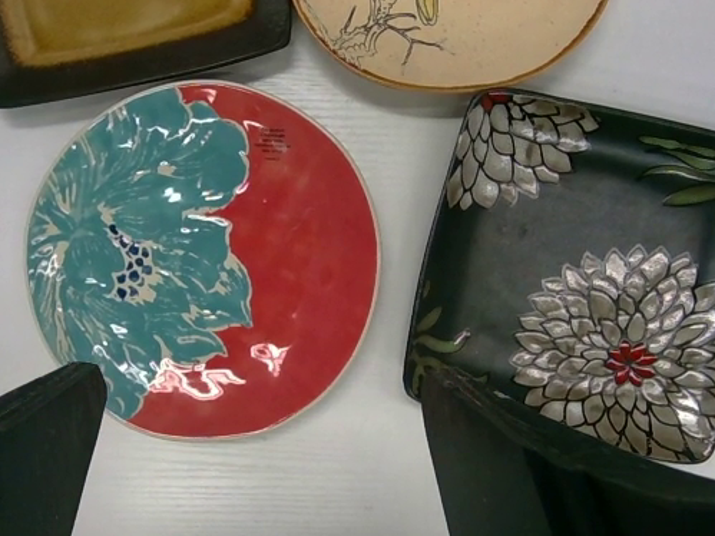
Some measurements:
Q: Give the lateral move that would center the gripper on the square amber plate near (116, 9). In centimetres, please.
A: 9.8 centimetres to the left, more or less.
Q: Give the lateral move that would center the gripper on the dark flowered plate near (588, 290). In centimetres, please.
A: 19.3 centimetres to the right, more or less.
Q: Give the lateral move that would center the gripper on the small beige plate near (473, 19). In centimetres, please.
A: 12.0 centimetres to the right, more or less.
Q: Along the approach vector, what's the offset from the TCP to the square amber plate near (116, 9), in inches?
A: Around 11.1 inches forward.
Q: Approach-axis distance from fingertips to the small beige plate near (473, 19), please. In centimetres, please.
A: 26.9 centimetres ahead.
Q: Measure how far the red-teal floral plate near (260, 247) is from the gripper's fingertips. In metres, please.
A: Estimated at 0.203 metres.
